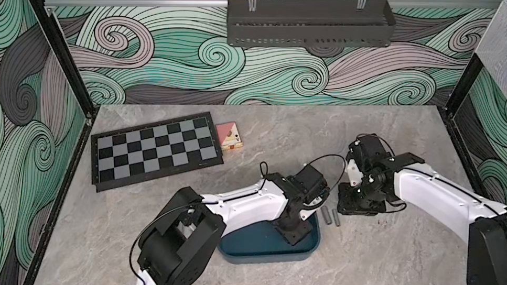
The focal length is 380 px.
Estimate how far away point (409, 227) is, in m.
0.97
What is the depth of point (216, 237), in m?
0.53
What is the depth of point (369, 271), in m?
0.89
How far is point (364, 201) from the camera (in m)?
0.80
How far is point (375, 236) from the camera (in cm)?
95.5
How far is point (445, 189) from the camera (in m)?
0.58
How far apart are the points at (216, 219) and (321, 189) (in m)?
0.33
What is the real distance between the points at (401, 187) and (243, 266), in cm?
43.3
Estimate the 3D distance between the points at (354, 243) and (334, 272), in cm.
9.3
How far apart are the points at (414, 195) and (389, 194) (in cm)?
6.0
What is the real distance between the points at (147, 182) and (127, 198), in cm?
6.6
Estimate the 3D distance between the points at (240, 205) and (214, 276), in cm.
36.5
